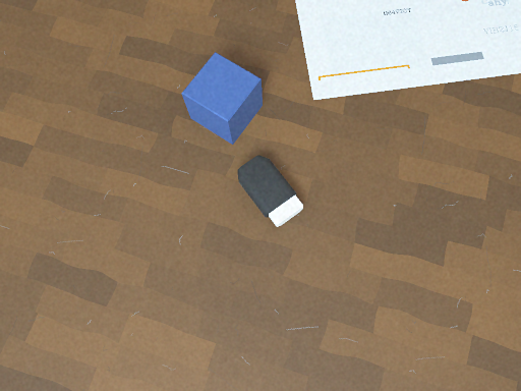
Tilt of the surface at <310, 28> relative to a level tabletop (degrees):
0°
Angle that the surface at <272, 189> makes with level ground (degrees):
0°
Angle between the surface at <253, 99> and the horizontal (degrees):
90°
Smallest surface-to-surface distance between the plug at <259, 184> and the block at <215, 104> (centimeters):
1.9 centimetres
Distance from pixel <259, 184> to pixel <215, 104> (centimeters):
5.5 centimetres
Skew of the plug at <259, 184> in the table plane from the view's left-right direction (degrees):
54°
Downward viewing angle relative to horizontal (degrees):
72°
